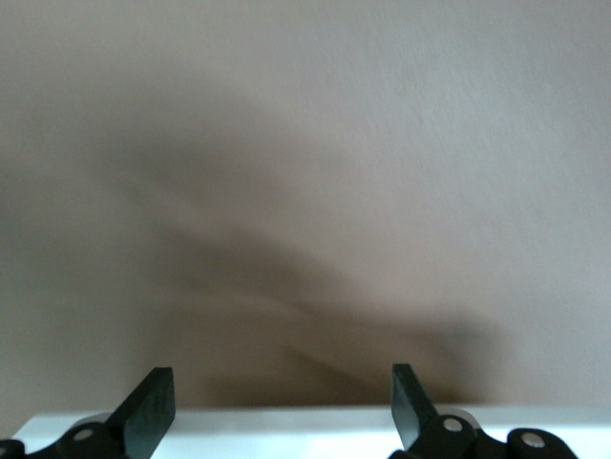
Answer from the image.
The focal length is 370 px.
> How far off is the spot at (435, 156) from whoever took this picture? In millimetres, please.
190 millimetres
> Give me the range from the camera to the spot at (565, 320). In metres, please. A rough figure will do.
0.22 metres
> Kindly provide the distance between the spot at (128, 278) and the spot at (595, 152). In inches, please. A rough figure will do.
10 inches
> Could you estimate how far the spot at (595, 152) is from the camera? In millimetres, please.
187 millimetres
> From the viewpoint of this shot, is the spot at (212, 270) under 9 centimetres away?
no
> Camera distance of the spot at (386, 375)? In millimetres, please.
231 millimetres
